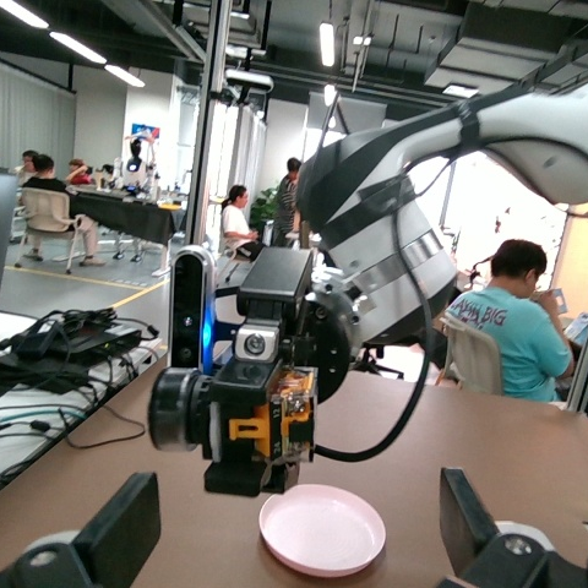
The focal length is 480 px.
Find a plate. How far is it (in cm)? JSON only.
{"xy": [324, 532], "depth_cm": 69.6}
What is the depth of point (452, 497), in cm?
13.1
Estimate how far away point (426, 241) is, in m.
0.386
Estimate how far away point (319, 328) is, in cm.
35.2
